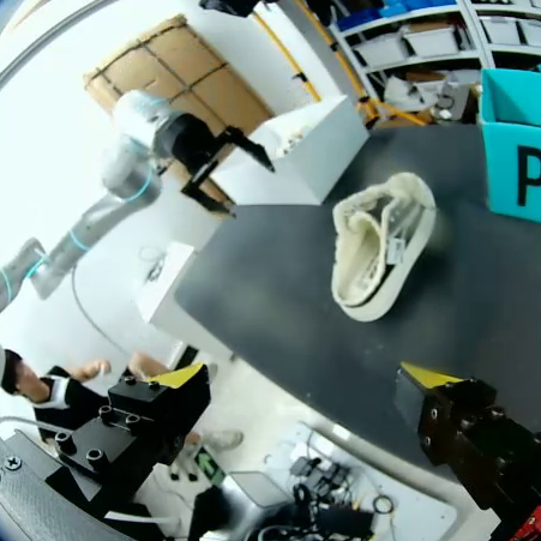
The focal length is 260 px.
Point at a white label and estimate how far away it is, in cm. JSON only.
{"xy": [395, 250], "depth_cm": 31.5}
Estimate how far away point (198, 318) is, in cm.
57.1
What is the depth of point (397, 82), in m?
1.821
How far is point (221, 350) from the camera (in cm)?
146.0
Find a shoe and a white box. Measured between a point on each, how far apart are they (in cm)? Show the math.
Shoe: pixel (388, 222), depth ~ 28.9 cm
White box: pixel (307, 172), depth ~ 50.3 cm
Difference in the image plane ~ 18.3 cm
Depth difference = 50.3 - 28.9 = 21.4 cm
Total distance = sqrt(difference in the image plane**2 + depth difference**2) = sqrt(18.3**2 + 21.4**2) = 28.2 cm
